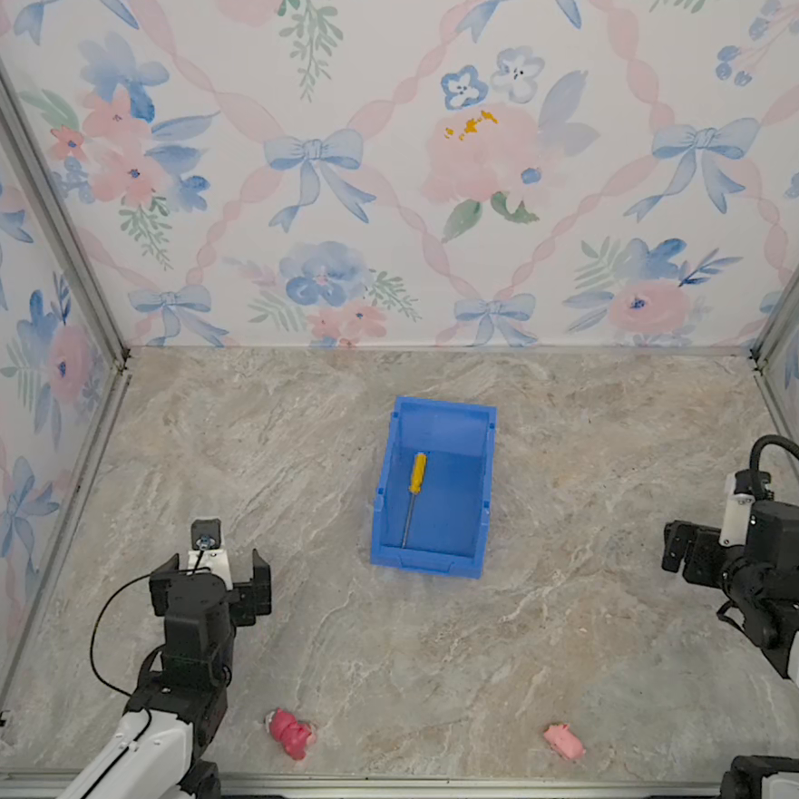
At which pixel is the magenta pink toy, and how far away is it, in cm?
(296, 737), 79.1 cm
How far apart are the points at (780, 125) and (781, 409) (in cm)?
49.3
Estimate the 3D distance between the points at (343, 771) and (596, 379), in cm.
74.5
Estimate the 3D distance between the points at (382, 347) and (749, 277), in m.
0.636
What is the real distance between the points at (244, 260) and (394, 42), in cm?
41.8
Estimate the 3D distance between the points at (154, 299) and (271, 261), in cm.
23.1
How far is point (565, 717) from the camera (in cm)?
83.6
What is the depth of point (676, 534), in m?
0.815
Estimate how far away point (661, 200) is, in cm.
103.2
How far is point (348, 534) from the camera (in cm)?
99.7
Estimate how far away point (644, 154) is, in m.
0.973
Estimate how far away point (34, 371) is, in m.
1.011
